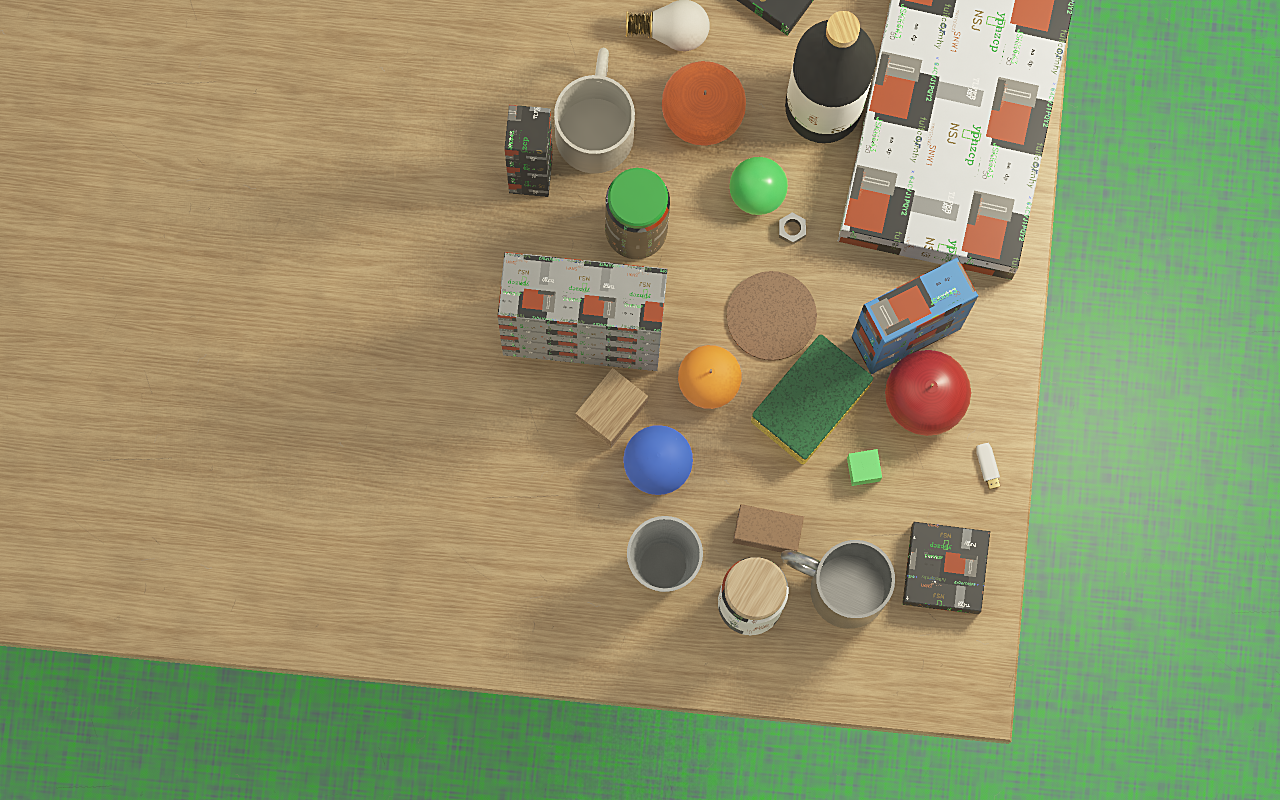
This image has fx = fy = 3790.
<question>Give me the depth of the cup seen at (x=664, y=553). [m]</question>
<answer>3.65</answer>
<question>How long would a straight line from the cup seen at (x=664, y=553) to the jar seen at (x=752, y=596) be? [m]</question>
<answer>0.16</answer>
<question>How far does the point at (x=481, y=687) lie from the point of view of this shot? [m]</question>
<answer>3.63</answer>
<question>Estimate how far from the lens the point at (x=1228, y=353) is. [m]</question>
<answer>4.57</answer>
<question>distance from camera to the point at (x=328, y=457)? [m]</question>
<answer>3.66</answer>
